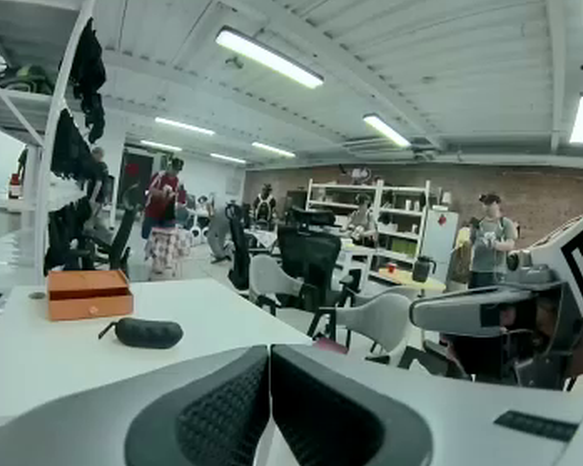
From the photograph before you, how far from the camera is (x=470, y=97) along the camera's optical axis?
2.687m

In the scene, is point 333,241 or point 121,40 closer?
point 333,241

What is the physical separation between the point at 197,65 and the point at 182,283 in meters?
3.241

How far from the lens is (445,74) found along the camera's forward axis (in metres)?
2.383

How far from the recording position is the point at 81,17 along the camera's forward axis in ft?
2.000

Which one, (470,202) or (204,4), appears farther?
(470,202)

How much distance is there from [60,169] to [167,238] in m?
2.023

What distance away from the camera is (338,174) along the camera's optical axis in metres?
5.388

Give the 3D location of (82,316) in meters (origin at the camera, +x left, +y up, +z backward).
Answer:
(0.563, -0.236, -0.537)

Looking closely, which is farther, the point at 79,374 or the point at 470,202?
the point at 470,202

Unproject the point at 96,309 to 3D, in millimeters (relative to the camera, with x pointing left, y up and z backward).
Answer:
(537, -220, -565)

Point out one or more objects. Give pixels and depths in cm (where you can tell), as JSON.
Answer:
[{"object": "metal rack", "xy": [0, 139]}, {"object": "case", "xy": [146, 333], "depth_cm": 51.9}]

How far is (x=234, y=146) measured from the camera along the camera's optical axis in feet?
16.954

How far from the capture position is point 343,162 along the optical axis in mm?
5336

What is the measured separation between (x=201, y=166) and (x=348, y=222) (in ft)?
10.829

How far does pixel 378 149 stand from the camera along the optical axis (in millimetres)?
4874

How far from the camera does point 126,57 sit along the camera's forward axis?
2.515 metres

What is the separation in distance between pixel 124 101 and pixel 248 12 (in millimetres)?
3863
